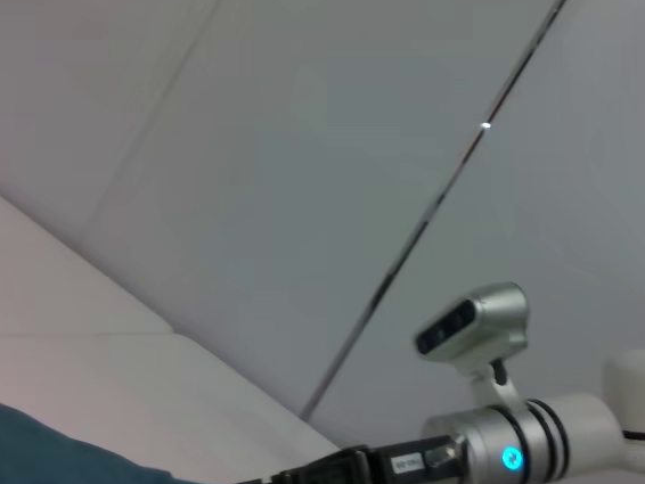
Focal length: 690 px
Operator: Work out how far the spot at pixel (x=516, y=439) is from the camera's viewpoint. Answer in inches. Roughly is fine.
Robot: Approx. 17 in
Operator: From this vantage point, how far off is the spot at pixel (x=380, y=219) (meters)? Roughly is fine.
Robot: Approx. 0.84 m
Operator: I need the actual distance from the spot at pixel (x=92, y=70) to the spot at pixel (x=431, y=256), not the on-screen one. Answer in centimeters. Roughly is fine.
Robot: Approx. 53 cm
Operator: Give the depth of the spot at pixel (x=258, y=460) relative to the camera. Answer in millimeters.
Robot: Approx. 645 mm
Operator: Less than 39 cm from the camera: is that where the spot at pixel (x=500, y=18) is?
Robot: Nope
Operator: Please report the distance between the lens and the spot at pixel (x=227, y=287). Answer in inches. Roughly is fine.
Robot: Approx. 35 in
